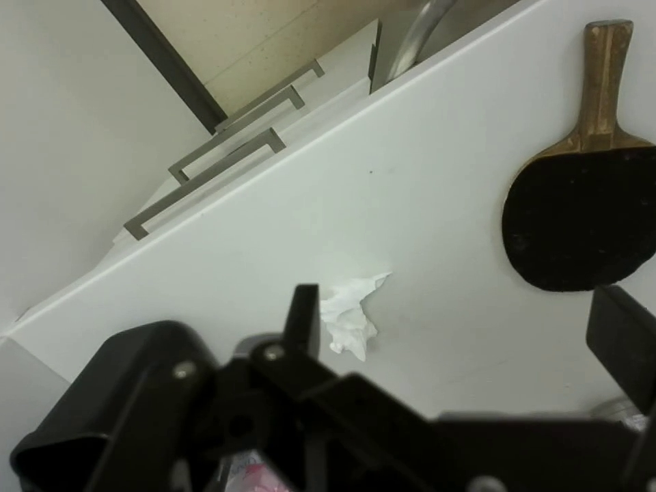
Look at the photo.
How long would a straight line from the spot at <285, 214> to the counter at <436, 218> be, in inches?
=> 5.6
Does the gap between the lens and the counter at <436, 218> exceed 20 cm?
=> yes
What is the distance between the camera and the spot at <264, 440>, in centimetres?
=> 11.6
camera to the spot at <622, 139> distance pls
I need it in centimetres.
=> 40.8
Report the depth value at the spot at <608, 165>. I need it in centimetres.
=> 42.2
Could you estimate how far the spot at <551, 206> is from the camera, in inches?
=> 17.7
